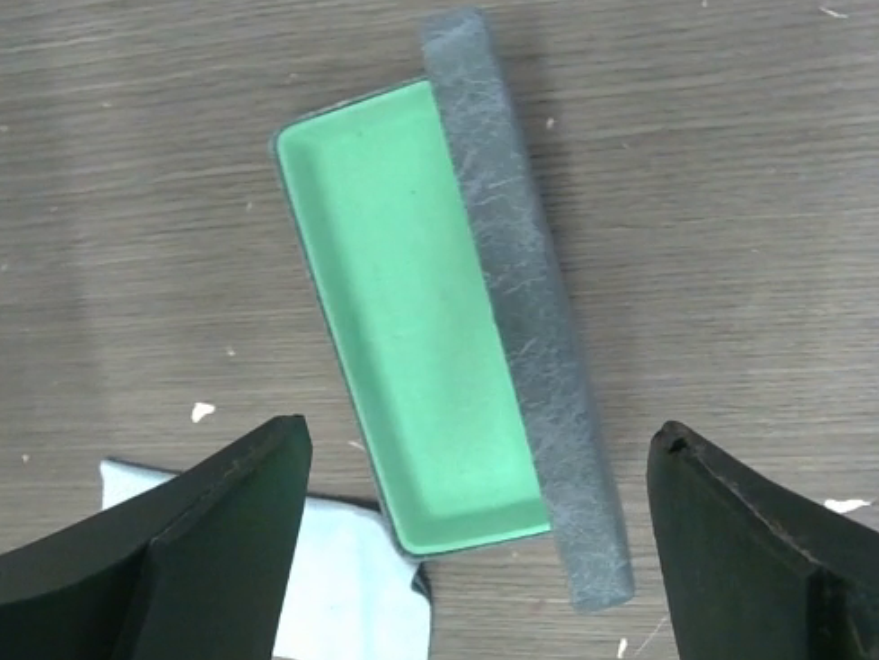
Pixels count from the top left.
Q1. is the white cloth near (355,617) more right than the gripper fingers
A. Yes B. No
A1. B

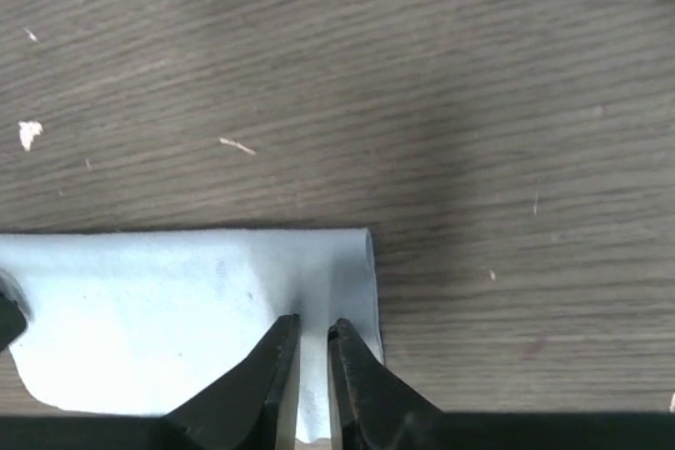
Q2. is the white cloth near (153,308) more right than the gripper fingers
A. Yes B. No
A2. B

